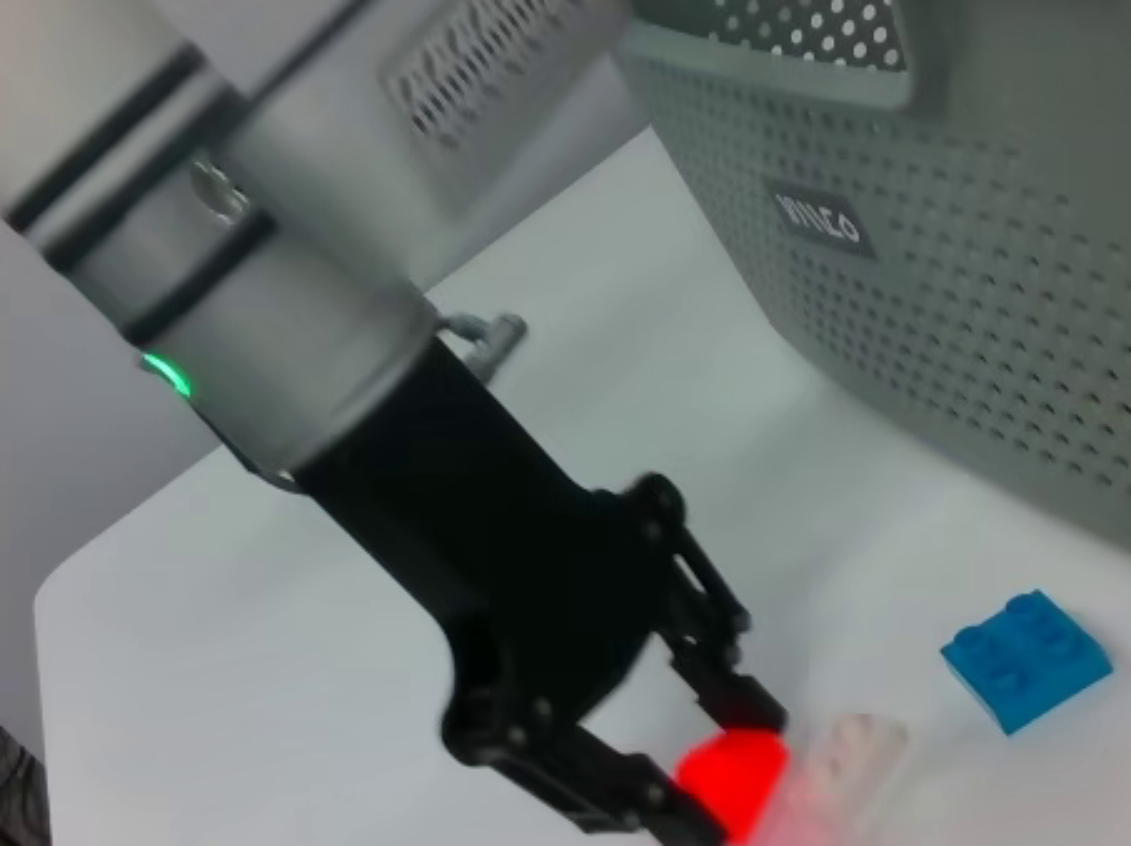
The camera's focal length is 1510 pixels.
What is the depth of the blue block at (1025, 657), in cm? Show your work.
True span ≈ 3.1 cm
Edges: (971, 692), (1077, 626)
Apparent span = √((1077 - 971)² + (692 - 626)²) = 125 px
Depth = focal length × true span / apparent span = 1510 × 3.1 / 125 = 37.4 cm
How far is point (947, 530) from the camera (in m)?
0.46
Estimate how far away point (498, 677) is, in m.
0.34
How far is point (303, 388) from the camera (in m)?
0.32
